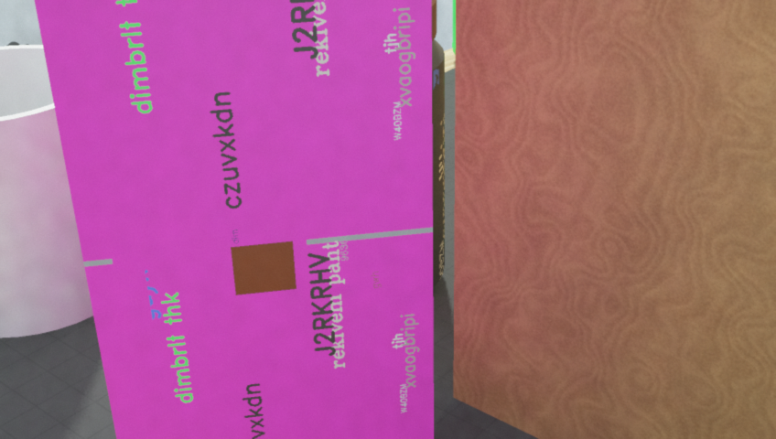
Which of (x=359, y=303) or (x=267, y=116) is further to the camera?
(x=359, y=303)

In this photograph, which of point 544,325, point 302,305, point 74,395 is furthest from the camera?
point 74,395

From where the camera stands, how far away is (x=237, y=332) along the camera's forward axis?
20.7 cm

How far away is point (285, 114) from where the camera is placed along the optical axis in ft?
0.615

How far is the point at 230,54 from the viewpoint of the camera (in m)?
0.181

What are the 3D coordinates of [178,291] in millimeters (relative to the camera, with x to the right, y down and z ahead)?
(-40, 14, 201)

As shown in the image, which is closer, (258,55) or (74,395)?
(258,55)

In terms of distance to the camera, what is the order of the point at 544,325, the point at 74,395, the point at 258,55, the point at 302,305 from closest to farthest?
1. the point at 258,55
2. the point at 302,305
3. the point at 544,325
4. the point at 74,395

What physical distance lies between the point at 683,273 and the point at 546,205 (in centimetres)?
3.7

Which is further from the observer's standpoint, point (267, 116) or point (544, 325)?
point (544, 325)

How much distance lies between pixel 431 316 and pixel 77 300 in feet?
0.578

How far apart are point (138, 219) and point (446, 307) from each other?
0.581 feet

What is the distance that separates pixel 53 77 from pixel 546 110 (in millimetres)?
118

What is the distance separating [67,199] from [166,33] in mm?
171

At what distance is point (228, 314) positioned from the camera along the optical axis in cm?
20.5

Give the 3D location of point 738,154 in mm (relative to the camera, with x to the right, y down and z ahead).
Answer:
(73, -14, 222)

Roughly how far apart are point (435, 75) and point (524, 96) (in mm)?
72

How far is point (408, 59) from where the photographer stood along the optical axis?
186mm

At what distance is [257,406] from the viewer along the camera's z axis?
0.709 feet

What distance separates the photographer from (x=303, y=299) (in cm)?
20.6

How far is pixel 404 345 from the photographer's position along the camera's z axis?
8.46 inches

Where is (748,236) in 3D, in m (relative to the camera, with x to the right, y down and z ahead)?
(0.078, 0.004, 0.228)

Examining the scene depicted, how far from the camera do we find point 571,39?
238mm
